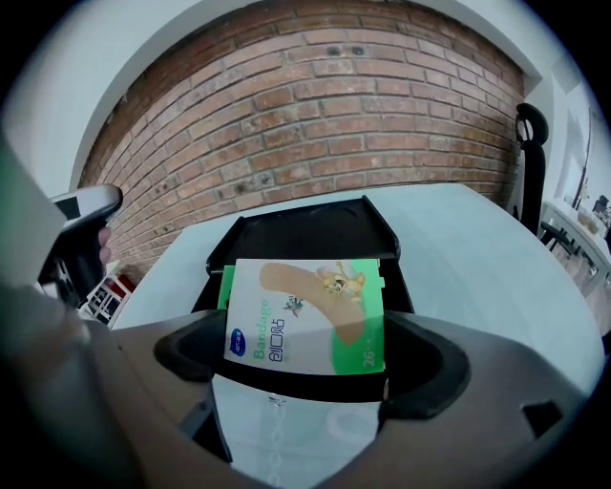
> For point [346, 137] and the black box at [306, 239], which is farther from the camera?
Point [346, 137] is the farther one.
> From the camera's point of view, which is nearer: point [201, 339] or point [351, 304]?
Point [201, 339], by the look of it.
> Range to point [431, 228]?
0.238 meters or so.
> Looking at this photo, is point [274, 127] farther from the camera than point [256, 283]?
Yes.
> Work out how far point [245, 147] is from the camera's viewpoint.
About 0.374 meters from the camera.
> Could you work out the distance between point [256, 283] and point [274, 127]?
Around 0.435 meters.
